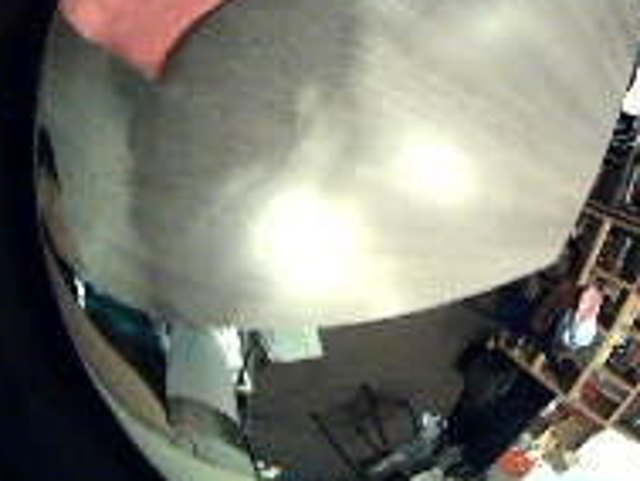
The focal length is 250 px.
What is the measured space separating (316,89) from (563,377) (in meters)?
1.83

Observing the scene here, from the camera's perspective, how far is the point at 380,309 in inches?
11.51

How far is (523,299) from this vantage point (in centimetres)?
153.3

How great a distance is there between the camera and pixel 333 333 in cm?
140.4

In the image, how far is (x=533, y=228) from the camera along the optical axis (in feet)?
0.92

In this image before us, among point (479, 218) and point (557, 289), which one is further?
point (557, 289)

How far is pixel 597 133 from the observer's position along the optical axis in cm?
21.0

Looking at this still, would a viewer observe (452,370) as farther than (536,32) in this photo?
Yes

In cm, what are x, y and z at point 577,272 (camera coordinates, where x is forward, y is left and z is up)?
(137.2, -188.5, -45.0)

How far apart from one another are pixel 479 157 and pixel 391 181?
9.8 centimetres

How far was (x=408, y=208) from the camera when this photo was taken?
0.23 meters

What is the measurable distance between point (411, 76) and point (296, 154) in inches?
4.27

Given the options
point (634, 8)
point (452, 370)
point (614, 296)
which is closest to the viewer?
point (634, 8)

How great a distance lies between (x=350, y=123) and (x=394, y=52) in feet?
0.21

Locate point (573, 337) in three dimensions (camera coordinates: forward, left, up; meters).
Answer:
(0.879, -1.117, -0.631)

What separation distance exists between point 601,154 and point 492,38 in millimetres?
347

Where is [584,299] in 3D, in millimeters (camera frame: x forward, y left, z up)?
(829, -1172, -429)

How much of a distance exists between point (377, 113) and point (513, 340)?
2.42 metres

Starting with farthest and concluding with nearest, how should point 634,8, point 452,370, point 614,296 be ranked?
1. point 452,370
2. point 614,296
3. point 634,8

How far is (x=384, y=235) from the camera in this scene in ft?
0.80

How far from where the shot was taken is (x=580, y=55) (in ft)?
0.47

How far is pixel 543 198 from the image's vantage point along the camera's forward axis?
256mm

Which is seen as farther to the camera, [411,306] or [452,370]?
[452,370]
